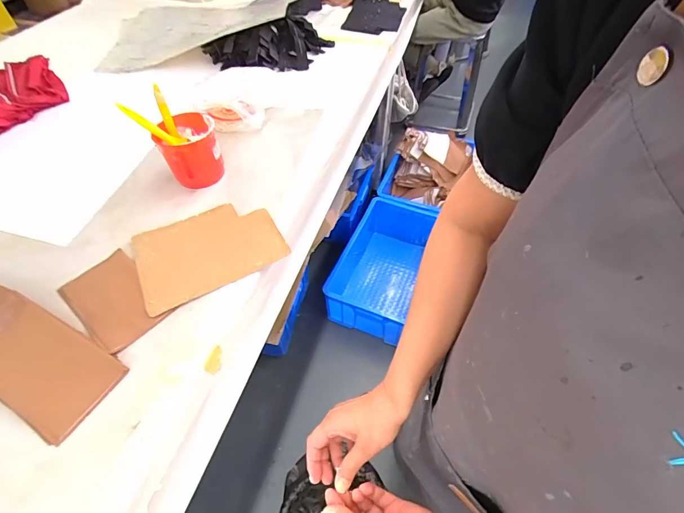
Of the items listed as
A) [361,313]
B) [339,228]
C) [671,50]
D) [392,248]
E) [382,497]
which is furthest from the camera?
[392,248]

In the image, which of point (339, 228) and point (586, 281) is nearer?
point (586, 281)

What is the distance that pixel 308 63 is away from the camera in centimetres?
113.3

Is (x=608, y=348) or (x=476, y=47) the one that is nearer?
(x=608, y=348)

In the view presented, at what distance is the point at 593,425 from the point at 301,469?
926mm

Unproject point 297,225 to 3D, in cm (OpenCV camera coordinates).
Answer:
(-9.0, -6.2, 73.6)

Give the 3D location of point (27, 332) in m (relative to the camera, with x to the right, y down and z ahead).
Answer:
(-0.457, 0.110, 0.532)

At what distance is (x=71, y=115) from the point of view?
1.036 metres

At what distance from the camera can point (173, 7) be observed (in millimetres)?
1465

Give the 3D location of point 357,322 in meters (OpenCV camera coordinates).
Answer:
(0.059, 0.250, 1.398)

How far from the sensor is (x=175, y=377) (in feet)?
1.640

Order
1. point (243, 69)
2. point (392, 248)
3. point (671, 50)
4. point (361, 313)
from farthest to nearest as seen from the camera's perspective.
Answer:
point (392, 248), point (361, 313), point (243, 69), point (671, 50)

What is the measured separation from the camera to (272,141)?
84.0 centimetres

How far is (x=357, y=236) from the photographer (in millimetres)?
1572

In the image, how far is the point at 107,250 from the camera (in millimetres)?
674

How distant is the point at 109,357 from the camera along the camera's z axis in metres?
0.518

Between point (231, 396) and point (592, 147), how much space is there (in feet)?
1.985

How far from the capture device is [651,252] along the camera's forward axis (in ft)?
0.480

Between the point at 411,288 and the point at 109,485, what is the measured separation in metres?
1.208

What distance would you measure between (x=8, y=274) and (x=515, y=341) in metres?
0.800

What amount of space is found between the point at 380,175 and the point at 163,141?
4.044 ft

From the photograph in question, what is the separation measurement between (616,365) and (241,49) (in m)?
1.232

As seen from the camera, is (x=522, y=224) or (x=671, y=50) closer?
(x=671, y=50)
